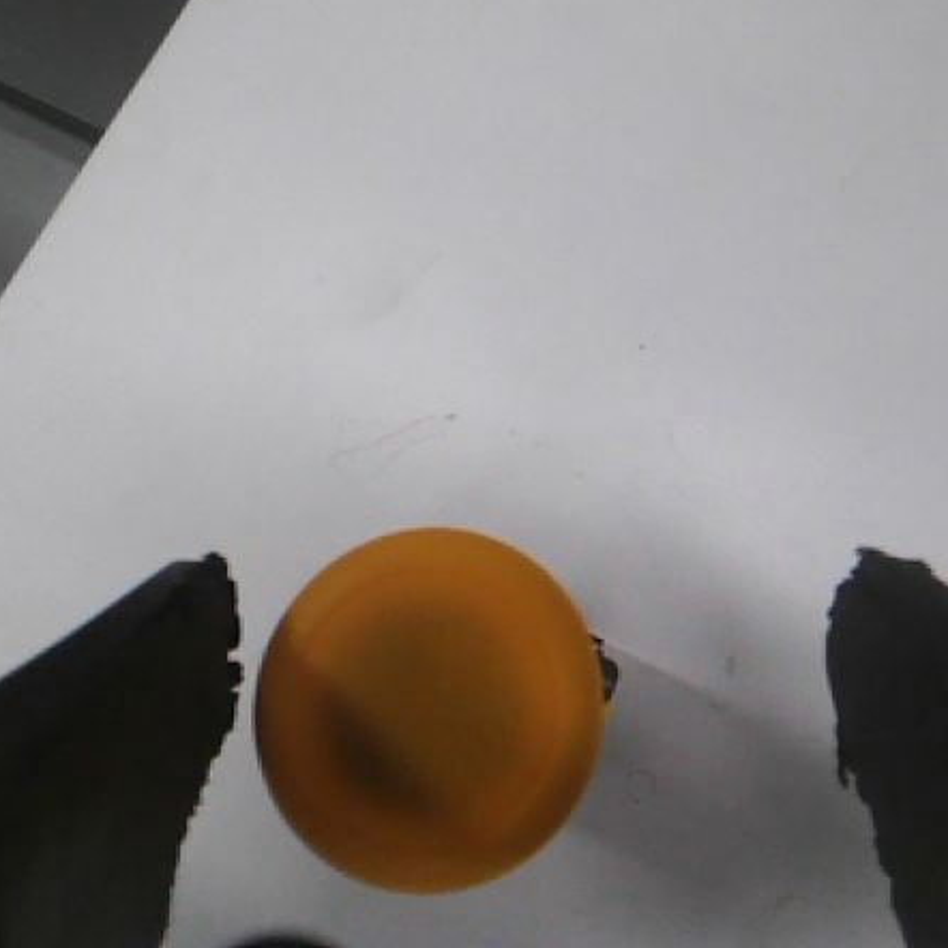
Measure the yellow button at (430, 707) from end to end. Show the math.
Physical size ≈ 3.8 cm
Endpoints: (430, 530), (430, 891)
Size in the image = 891 - 530 = 361 px
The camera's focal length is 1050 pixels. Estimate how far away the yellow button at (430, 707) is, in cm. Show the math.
Depth = focal length × physical size / size in the image = 1050 × 3.8 / 361 = 11.1 cm
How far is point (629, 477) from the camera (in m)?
0.20
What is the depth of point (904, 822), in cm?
10.6
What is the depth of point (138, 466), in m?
0.20
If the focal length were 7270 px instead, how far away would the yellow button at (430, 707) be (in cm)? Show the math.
Depth = focal length × physical size / size in the image = 7270 × 3.8 / 361 = 76.5 cm
